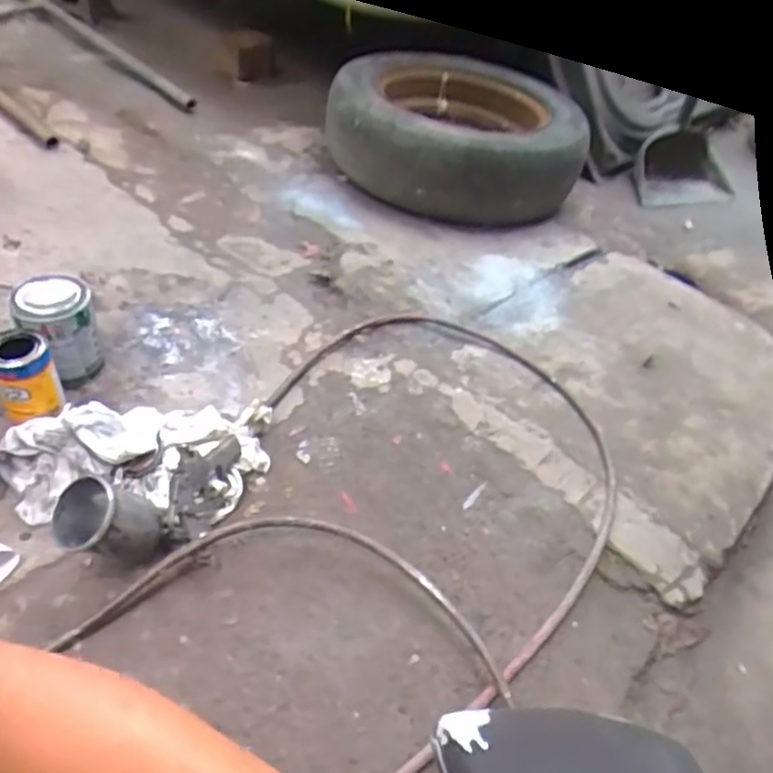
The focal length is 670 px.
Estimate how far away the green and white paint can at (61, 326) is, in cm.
95.0
